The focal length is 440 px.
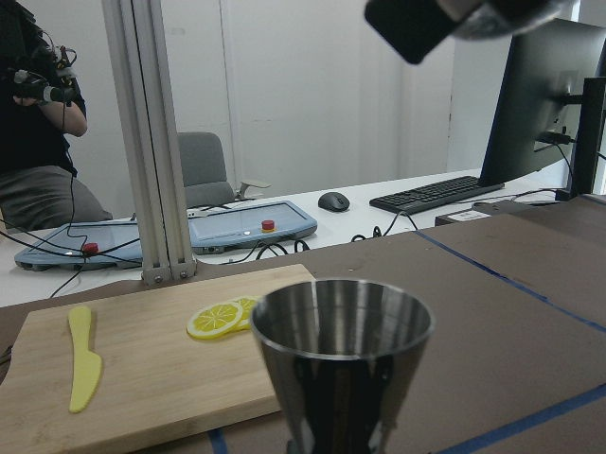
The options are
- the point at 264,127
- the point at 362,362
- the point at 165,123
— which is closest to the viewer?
the point at 362,362

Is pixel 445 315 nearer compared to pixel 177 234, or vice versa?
pixel 445 315

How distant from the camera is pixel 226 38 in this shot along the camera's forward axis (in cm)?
234.2

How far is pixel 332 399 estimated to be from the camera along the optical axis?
10.3 cm

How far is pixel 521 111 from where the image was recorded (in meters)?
0.851

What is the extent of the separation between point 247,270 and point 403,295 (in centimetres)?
49.5

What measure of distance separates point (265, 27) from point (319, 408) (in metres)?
2.580

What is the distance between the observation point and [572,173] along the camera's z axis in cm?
97.2

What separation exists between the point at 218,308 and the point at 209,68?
2.150 m

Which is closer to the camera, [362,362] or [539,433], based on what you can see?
[362,362]

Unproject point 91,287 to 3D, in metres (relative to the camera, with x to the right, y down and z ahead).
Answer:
(-0.398, 0.108, 0.827)

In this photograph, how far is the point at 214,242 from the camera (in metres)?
0.948

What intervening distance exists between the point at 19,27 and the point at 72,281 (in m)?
0.576

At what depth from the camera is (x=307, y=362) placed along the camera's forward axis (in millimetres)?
100

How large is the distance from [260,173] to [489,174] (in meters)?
1.910

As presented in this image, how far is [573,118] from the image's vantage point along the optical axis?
3.420 ft

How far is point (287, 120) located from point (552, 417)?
242.8 cm

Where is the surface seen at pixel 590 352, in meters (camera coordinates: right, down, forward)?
(0.276, 0.118, 0.421)

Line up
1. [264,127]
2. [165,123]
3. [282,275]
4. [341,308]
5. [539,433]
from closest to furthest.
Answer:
[341,308], [539,433], [165,123], [282,275], [264,127]

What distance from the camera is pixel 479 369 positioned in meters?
0.403

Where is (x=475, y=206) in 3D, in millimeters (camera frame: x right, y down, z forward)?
(410, -54, 1049)

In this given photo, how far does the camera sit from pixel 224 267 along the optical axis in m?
0.626
